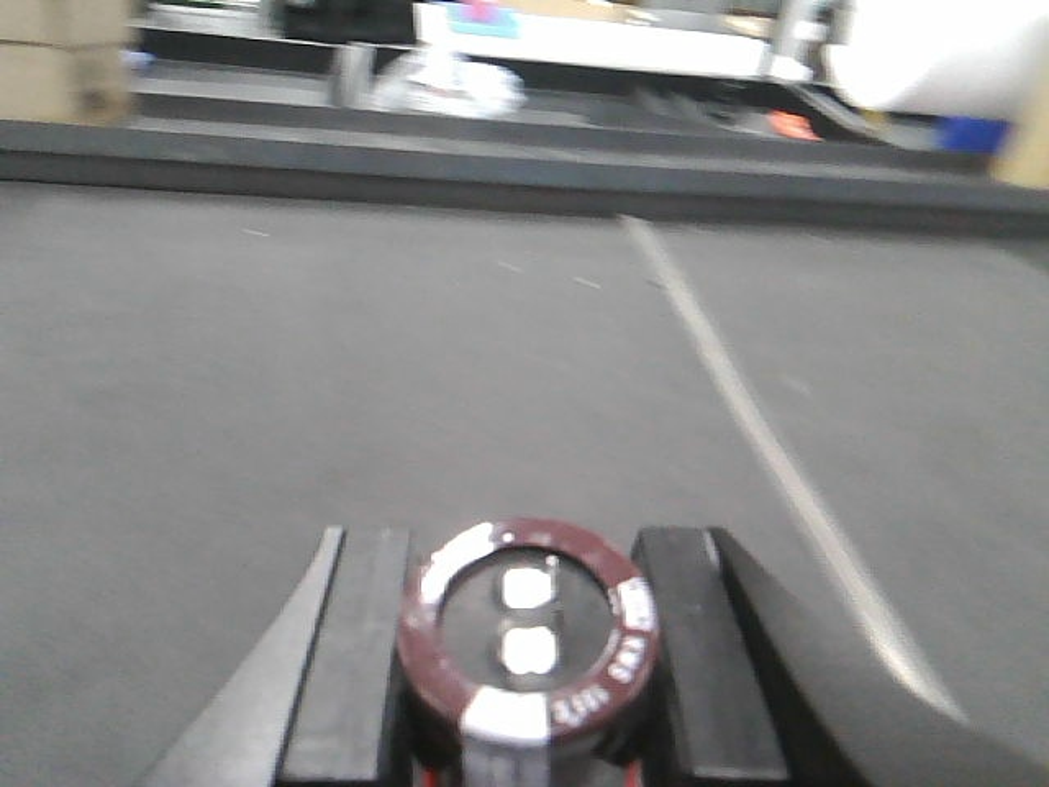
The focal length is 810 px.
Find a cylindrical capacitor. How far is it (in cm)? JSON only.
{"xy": [530, 630], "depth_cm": 9.4}
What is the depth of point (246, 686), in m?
0.08
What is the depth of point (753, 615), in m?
0.09
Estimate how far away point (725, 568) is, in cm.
10.4
